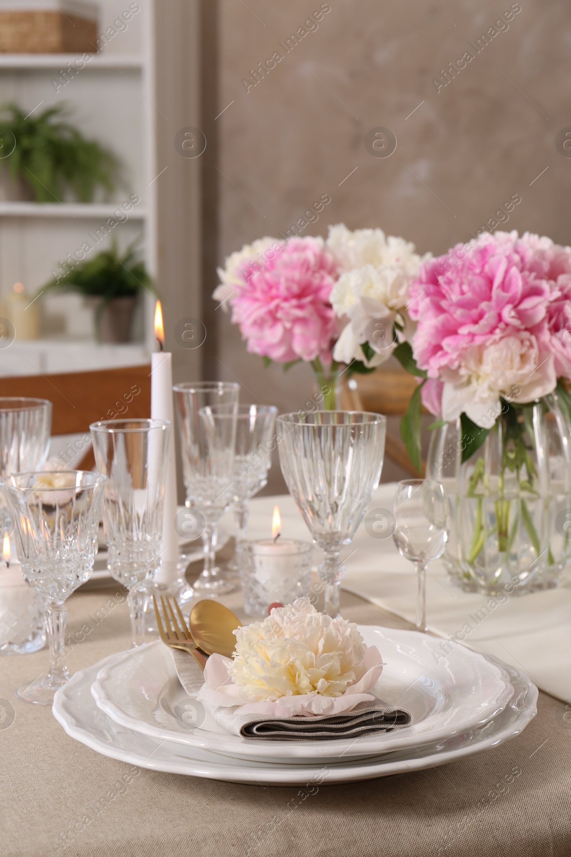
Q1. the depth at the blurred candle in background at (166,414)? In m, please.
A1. 1.054 m

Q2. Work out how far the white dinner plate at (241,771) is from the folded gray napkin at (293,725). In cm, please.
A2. 4.4 cm

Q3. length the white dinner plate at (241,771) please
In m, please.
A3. 0.261 m

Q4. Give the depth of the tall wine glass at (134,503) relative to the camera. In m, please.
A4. 0.930 m

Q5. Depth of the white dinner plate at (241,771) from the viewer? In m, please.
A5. 0.728 m

